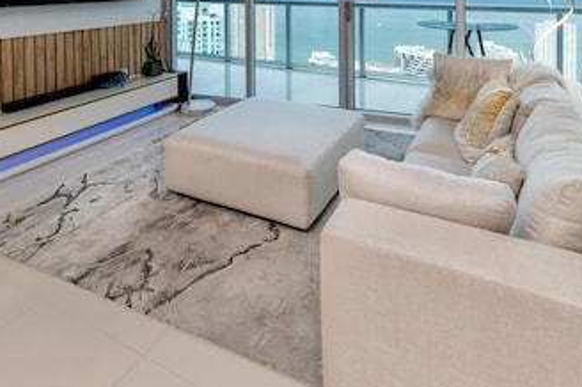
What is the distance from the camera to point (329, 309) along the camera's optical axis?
5.28 feet

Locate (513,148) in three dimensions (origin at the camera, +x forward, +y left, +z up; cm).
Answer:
(245, -102, 21)

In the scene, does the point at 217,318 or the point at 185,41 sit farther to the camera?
the point at 185,41

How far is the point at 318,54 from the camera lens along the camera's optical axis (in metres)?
5.80

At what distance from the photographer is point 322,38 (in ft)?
18.6

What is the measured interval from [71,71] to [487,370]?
4.53m

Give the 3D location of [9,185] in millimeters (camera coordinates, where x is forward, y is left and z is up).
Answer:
(3716, 1890, 64)

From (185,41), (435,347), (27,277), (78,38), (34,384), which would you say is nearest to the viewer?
(435,347)

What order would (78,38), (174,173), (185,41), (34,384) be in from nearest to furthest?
(34,384), (174,173), (78,38), (185,41)

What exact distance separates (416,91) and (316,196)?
9.76 feet

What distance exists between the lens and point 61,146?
432cm

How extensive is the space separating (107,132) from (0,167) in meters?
1.07

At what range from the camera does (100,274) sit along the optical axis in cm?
261

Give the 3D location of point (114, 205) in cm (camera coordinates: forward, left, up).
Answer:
(339, 108, -6)

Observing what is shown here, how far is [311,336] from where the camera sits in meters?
2.14

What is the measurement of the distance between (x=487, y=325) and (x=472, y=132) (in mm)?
1803

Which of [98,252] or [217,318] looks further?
[98,252]

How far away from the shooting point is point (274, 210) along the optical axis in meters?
3.07

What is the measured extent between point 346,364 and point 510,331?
0.51 meters

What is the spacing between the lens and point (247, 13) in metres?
5.62

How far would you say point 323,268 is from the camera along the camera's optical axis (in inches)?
62.2

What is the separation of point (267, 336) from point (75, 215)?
1660mm

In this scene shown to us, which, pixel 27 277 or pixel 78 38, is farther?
pixel 78 38
